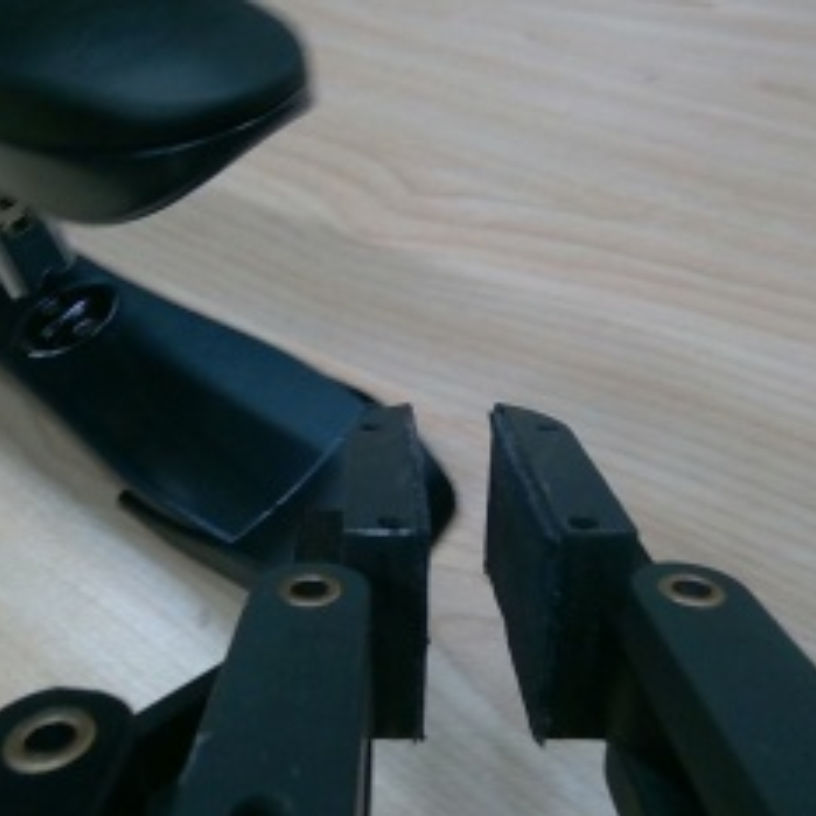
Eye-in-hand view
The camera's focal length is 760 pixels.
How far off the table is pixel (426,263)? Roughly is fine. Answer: 0 millimeters.
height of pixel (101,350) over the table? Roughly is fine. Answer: 17 millimeters.
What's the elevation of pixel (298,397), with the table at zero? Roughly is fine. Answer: 16 millimeters.
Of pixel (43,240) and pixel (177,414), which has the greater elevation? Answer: Pixel (43,240).
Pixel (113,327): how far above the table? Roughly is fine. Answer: 17 millimeters.
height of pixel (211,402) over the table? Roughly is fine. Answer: 16 millimeters.
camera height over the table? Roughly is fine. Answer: 139 millimeters.
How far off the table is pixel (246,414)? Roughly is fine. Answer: 16 millimeters.
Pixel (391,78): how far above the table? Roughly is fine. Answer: 0 millimeters.
